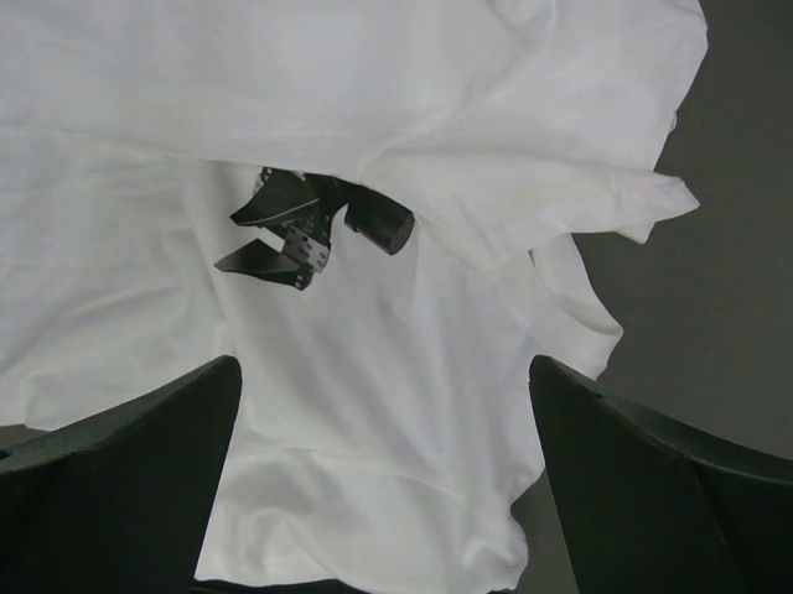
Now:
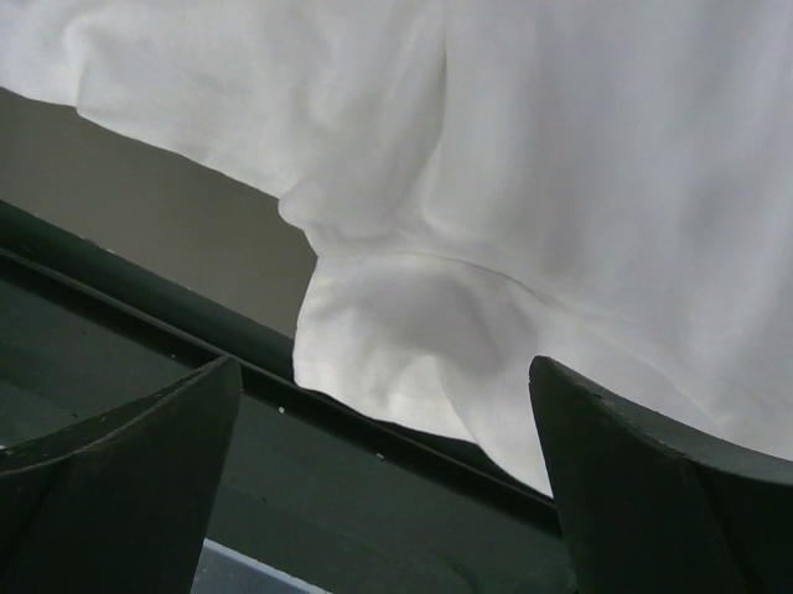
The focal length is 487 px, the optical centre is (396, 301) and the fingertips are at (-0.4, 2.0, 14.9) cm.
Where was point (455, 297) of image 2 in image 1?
[282, 472]
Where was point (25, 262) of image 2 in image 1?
out of view
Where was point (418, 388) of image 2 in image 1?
[281, 547]
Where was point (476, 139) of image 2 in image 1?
[265, 381]
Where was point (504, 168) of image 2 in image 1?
[285, 391]
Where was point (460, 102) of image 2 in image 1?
[250, 366]
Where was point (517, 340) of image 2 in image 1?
[325, 487]
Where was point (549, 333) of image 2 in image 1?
[342, 476]
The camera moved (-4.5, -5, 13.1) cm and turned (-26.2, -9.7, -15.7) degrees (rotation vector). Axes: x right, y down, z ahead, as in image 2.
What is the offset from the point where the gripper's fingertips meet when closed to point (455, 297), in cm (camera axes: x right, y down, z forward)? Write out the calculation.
In image 1: (282, 472)
Lens distortion: small
Corrected for the turn = (282, 472) rotated by (26.2, 9.7, 15.7) degrees = (360, 220)
Parallax in x = 360 - 455 = -95 px
Pixels from centre = 360 - 396 = -36 px
Depth = (focal length * move right - pixels from centre * move ahead) / parallax = (487 * (-4.5) - (-36) * 13.1) / (-95) = (-2191.5 - (-471.6)) / (-95) = -1719.9 / (-95) = 18.1 cm
Right of the camera = (x - centre x) * depth / focal length = (455 - 396) * 18.1 / 487 = 2.2 cm
Down from the camera = (y - centre y) * depth / focal length = (297 - 301) * 18.1 / 487 = -0.1 cm
Offset = (right, down, depth) - fingertips = (2.2, -0.1, 18.1) - (-0.4, 2.0, 14.9) = (2.6, -2.1, 3.2) cm
Between the fingers? no
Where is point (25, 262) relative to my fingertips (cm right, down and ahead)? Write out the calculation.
In image 1: out of view, so can't triangulate
Depth: about 23.3 cm
Right of the camera: about -18.0 cm
Down from the camera: about -1.8 cm
Offset = (right, down, depth) - fingertips = (-18.0, -1.8, 23.3) - (-0.4, 2.0, 14.9) = (-17.6, -3.8, 8.4) cm
Between the fingers? no
